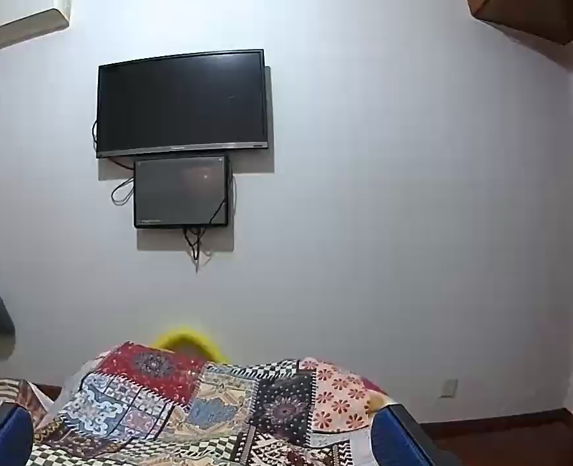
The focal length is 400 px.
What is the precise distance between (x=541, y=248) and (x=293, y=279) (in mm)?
1262

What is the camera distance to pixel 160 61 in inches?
61.57

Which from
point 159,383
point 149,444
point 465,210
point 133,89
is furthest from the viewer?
point 465,210

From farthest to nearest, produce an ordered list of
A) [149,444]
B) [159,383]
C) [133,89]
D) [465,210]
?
[465,210] → [133,89] → [159,383] → [149,444]

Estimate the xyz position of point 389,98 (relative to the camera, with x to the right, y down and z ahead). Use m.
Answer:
(0.466, -0.592, 1.673)

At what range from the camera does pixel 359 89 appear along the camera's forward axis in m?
1.667

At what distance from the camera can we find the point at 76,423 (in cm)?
62.7

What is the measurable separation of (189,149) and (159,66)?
403 mm

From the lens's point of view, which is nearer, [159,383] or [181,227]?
[159,383]

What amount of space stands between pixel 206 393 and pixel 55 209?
48.56 inches

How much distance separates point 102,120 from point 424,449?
5.762ft

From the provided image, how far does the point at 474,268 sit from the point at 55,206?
6.292ft

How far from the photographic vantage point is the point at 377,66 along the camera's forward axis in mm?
1671

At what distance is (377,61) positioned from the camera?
1.671 metres

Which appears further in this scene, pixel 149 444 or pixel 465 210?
pixel 465 210

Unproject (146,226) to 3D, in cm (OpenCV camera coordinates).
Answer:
(-56.5, -3.4, 157.2)

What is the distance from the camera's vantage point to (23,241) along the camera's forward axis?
1.608 metres

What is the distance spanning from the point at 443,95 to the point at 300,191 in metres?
0.824

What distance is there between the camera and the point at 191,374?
3.063ft

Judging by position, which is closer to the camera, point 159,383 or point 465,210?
point 159,383

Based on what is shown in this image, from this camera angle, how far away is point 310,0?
1.659 metres

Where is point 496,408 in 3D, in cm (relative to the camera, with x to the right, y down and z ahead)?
(112.5, 81.6, 172.5)

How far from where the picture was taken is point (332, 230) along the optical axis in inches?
65.68
